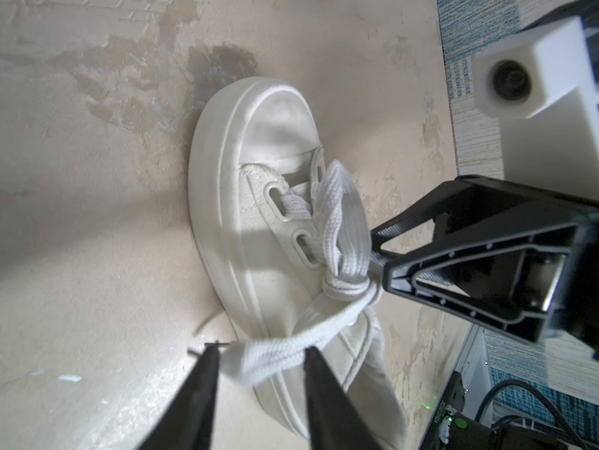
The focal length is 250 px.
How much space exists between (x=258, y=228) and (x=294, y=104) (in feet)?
0.250

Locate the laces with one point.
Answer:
(290,351)

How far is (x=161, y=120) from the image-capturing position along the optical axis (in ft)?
0.473

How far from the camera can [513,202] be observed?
0.156m

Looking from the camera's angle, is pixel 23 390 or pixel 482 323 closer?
pixel 23 390

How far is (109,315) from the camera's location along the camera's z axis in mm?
126

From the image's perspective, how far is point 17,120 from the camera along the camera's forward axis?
0.318 feet

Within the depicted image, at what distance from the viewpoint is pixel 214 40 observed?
6.69 inches

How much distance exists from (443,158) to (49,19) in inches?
21.83

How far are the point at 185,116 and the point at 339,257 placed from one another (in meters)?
0.128

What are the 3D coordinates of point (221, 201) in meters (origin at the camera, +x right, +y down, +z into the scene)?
(-0.046, -0.013, 0.140)

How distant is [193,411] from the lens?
0.063 m

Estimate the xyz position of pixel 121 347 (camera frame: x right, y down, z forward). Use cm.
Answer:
(-10.1, 6.5, 13.0)

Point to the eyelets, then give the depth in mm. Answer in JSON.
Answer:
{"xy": [275, 203], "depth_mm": 151}

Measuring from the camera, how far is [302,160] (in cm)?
16.0

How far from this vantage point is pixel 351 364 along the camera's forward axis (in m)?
0.141

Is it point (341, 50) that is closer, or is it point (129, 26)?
point (129, 26)

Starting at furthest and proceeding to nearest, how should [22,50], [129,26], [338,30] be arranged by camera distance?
[338,30], [129,26], [22,50]

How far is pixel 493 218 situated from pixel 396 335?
0.272 meters
